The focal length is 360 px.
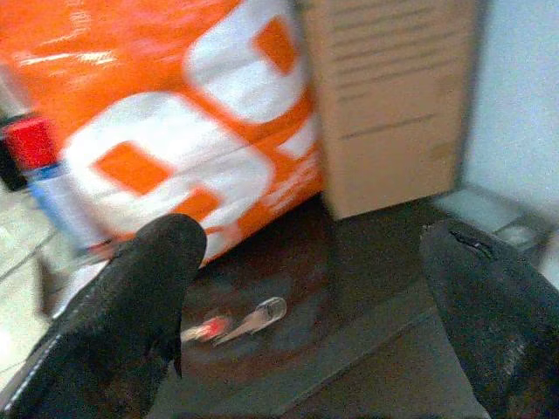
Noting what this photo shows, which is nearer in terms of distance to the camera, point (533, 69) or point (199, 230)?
point (199, 230)

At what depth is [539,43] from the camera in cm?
36.4

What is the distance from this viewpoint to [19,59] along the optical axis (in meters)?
0.30

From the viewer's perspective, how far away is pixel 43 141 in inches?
15.46

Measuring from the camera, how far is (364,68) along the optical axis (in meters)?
0.36

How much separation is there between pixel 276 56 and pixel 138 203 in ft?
0.67

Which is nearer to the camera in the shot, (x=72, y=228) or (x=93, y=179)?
(x=93, y=179)

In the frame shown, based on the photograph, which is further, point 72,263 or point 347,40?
point 72,263

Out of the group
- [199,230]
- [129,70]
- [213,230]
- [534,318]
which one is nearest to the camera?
[534,318]

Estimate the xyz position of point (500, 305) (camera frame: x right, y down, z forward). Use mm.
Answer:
(41, 18, 67)

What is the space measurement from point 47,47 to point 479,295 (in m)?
0.35

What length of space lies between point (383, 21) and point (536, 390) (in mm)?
350

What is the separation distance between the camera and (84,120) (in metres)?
0.32

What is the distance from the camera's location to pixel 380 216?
0.46 m

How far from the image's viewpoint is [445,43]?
0.36m

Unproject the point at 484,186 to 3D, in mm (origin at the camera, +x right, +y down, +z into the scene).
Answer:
(279, -31, 487)

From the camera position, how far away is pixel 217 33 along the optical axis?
316mm

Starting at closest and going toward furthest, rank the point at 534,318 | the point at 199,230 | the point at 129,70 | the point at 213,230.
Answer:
1. the point at 534,318
2. the point at 199,230
3. the point at 129,70
4. the point at 213,230

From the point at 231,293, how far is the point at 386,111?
265 millimetres

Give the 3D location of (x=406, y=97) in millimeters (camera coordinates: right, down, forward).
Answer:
(135, -121, 386)

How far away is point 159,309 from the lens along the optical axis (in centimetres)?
7.3

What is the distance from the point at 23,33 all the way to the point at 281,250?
323 mm

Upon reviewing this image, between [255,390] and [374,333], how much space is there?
0.401 feet
